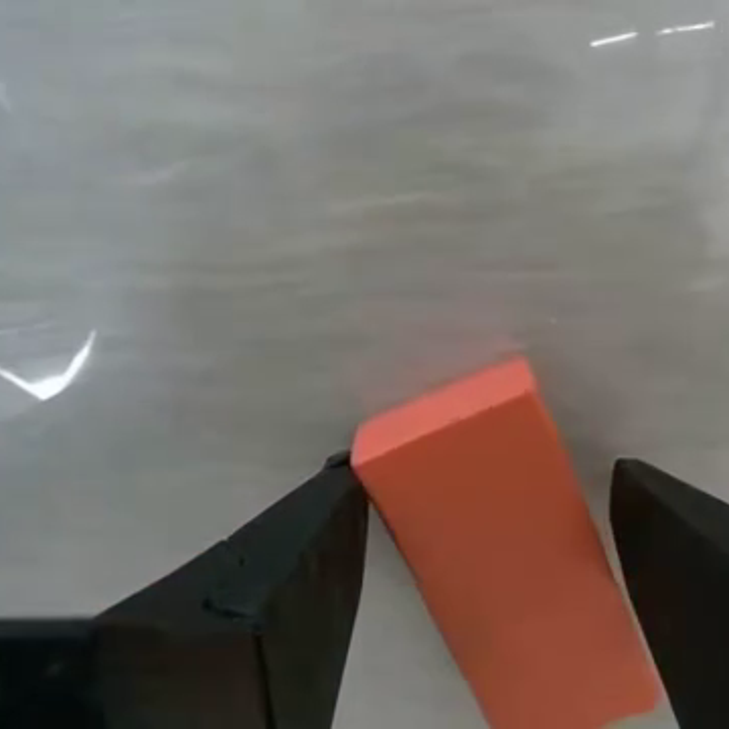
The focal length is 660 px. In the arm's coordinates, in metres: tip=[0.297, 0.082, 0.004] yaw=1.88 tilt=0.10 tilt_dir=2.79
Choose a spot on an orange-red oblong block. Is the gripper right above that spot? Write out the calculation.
Orange-red oblong block: at (499, 547)
Going straight down, the gripper lands at: (493, 484)
Gap right in the picture ~ -0.001 m
Gap up in the picture ~ -0.003 m
Picture right, in the arm's axes = (cos(yaw), sin(yaw)) = (cos(1.88), sin(1.88)) = (-0.304, 0.953)
Picture up, in the arm's axes = (-sin(yaw), cos(yaw)) = (-0.953, -0.304)
Move = gap right * picture right + gap up * picture up = -0.001 * (-0.304, 0.953) + (-0.003) * (-0.953, -0.304) = (0.003, 0.000) m
Target = tip + move = (0.297, 0.082) + (0.003, 0.000) = (0.300, 0.082) m
Distance to move = sqrt(0.003**2 + 0.000**2) = 0.003 m
Lined up (within 0.02 m)? 0.003 < 0.02, so yes
